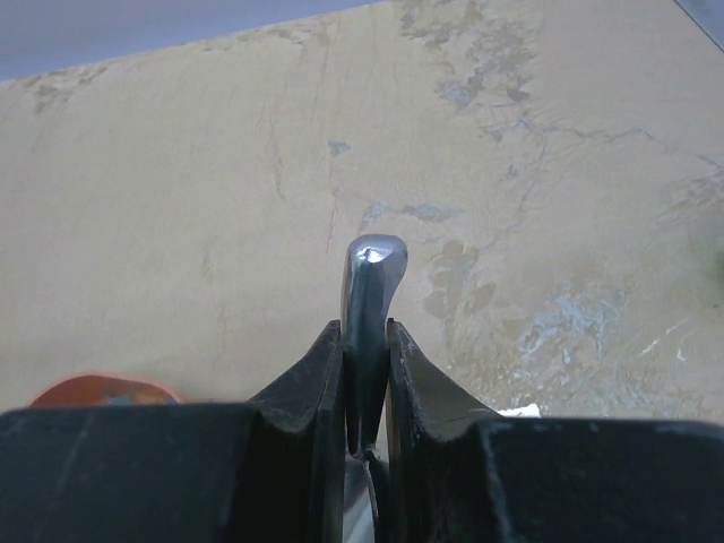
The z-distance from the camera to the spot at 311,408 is 7.8 centimeters.
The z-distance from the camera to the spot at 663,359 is 25.9 centimeters.
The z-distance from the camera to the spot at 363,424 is 12.3 centimeters.
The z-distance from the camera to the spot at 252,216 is 32.7 centimeters.
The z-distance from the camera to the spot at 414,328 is 27.8 centimeters.
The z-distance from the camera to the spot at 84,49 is 42.8 centimeters.
